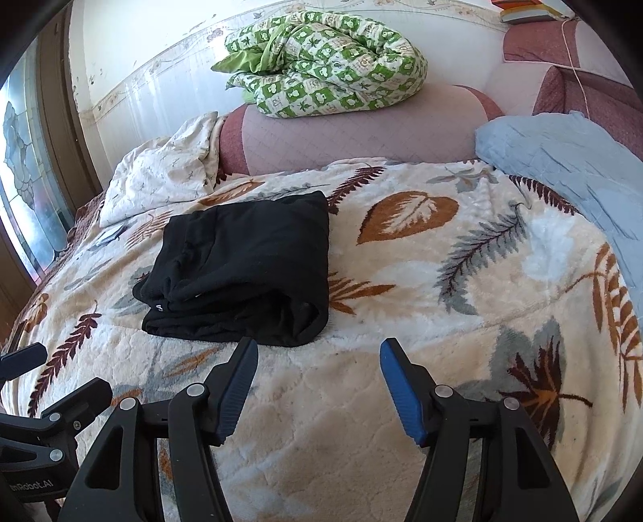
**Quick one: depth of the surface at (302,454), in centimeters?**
about 11.1 centimeters

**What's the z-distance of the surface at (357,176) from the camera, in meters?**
about 0.429 meters

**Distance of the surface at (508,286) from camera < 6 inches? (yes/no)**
no

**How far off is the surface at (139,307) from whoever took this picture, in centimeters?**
about 23.1 centimeters

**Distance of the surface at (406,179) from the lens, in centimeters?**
about 39.1 centimeters

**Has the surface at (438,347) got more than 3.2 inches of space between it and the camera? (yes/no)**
yes

